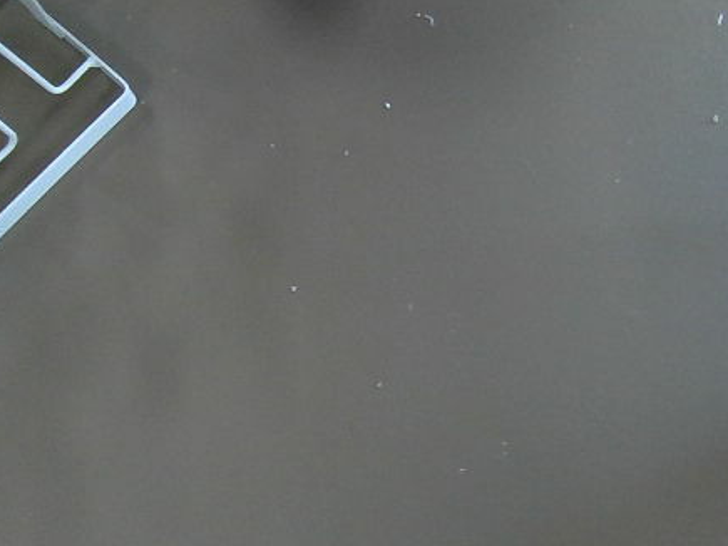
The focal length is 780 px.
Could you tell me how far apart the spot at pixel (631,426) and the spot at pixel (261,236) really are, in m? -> 0.212 meters
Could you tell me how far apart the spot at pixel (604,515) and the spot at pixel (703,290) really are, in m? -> 0.129 meters
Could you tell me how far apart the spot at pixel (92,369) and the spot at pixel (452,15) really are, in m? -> 0.263 meters
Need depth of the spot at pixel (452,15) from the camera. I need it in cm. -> 43.1 centimeters
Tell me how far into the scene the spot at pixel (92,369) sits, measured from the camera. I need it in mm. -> 387 millimeters
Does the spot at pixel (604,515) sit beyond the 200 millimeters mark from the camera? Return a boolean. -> true
